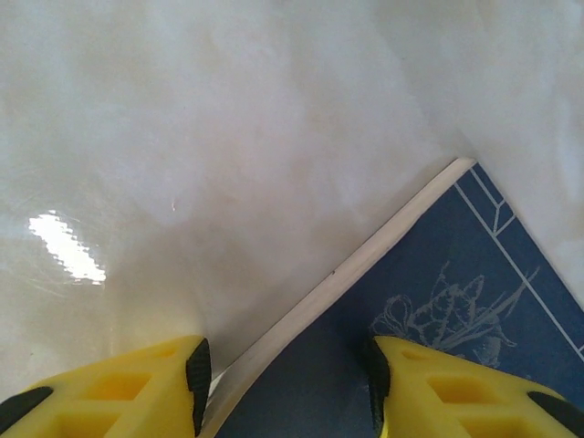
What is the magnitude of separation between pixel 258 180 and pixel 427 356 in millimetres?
56

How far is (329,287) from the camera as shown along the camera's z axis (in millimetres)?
94

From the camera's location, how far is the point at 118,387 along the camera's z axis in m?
0.072

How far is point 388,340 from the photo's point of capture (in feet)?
0.283

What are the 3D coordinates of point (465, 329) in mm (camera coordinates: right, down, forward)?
(50, 30, 100)

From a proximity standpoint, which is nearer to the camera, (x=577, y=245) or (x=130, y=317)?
(x=130, y=317)

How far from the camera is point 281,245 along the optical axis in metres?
0.092

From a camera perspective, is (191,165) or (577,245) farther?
(577,245)

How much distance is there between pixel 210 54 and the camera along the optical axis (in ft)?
0.266

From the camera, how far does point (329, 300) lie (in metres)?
0.091

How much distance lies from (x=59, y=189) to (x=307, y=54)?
0.214 ft

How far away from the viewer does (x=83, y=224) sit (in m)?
0.083

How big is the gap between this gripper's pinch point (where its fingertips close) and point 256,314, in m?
0.013

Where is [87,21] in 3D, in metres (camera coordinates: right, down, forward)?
(-0.042, -0.043, 0.076)

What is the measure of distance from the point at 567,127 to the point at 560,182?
0.016 meters

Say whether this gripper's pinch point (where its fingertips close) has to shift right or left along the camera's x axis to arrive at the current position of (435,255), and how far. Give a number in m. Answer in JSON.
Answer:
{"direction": "right", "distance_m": 0.039}

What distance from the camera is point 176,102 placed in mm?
82

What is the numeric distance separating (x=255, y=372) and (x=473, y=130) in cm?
8.5

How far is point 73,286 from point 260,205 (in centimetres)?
4.9

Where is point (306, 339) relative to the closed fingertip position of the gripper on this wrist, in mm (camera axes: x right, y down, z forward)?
(4, -5, -5)

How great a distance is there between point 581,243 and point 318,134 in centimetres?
9.0

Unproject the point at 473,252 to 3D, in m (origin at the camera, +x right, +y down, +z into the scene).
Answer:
(0.051, 0.008, 0.097)

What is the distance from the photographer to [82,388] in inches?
2.53
